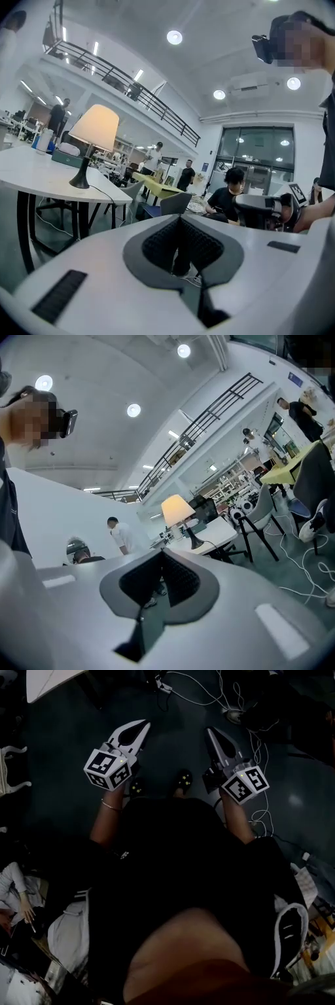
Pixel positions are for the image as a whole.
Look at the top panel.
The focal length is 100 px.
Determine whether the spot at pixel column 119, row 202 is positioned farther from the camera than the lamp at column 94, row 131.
yes

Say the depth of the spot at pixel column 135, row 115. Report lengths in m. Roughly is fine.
3.08 m

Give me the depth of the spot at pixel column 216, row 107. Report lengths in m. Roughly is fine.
4.53 m

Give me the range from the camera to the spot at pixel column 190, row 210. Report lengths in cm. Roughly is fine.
180 cm

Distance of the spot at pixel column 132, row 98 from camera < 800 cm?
yes

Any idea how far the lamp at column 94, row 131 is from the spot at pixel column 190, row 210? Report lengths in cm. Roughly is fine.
191 cm

